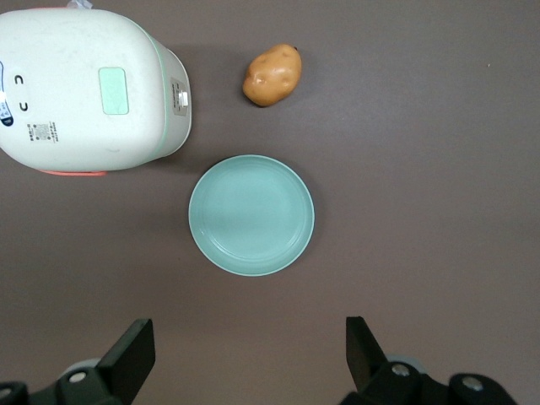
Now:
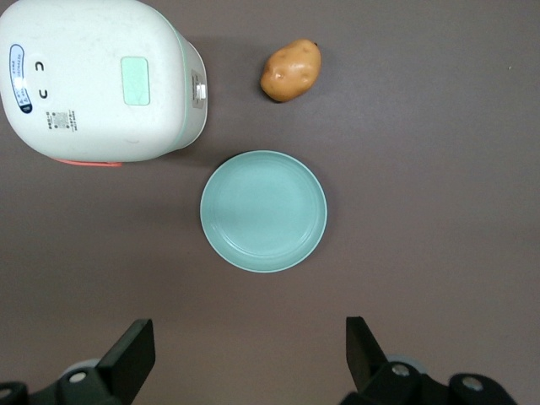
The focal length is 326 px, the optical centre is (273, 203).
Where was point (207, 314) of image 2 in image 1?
[201, 319]
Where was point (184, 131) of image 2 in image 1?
[166, 138]
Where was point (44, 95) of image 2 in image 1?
[24, 108]
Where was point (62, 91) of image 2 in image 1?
[42, 103]
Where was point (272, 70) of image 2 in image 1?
[253, 75]
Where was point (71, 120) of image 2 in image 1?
[52, 131]
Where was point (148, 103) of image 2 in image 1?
[127, 112]
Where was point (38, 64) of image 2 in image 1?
[17, 78]
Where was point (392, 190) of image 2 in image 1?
[379, 189]
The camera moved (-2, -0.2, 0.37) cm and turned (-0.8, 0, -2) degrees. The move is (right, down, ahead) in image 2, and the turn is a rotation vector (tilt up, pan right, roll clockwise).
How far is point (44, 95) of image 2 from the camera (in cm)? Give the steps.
Match in image 1: (24, 108)
Lens distortion: small
Without the rotation = (24, 108) rotated by (0.8, 0, 2) degrees = (26, 94)
Shift in x = 26 - 44 = -18 px
Pixels from centre = 26 - 273 = -247 px
Depth = (focal length * move right - pixels from centre * move ahead) / shift = (326 * (-2) - (-247) * 0.37) / (-18) = (-652 - (-91.39)) / (-18) = -560.61 / (-18) = 31.1 cm
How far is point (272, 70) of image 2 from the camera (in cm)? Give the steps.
Match in image 1: (253, 75)
Lens distortion: small
Without the rotation = (253, 75) rotated by (0.8, 0, 2) degrees = (257, 69)
Shift in x = 257 - 272 = -15 px
Pixels from centre = 257 - 273 = -16 px
Depth = (focal length * move right - pixels from centre * move ahead) / shift = (326 * (-2) - (-16) * 0.37) / (-15) = (-652 - (-5.92)) / (-15) = -646.08 / (-15) = 43.1 cm
